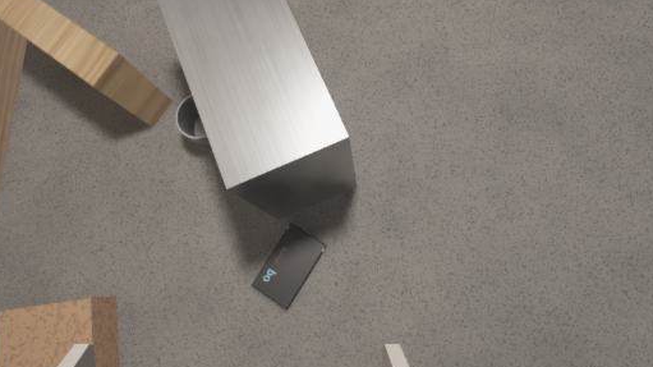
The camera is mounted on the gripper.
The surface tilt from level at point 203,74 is 0 deg.
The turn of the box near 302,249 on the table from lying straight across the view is 58 deg.
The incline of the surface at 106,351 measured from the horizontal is 90 deg.
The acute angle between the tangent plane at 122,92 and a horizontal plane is 90 deg.
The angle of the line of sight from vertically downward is 11 deg.
